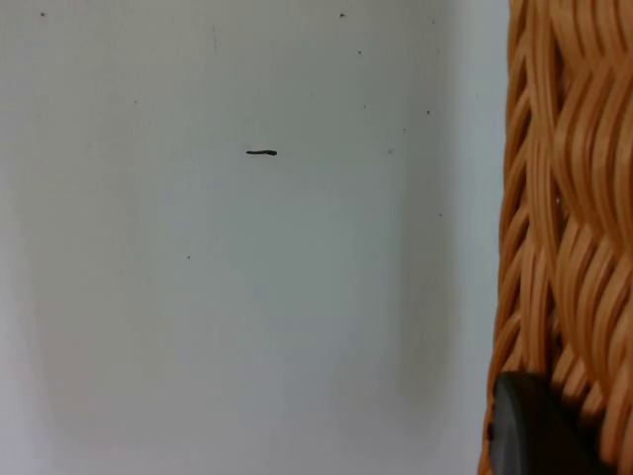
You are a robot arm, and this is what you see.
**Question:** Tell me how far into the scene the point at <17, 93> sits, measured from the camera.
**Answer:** Its depth is about 227 millimetres.

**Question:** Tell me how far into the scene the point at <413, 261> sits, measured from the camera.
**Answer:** Its depth is about 322 millimetres.

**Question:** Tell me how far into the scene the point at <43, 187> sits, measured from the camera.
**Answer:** Its depth is about 237 millimetres.

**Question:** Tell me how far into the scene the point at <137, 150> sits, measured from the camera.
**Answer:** Its depth is about 250 millimetres.

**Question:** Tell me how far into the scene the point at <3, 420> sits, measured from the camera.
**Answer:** Its depth is about 248 millimetres.

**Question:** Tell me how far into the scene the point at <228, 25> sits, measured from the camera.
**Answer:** Its depth is about 255 millimetres.

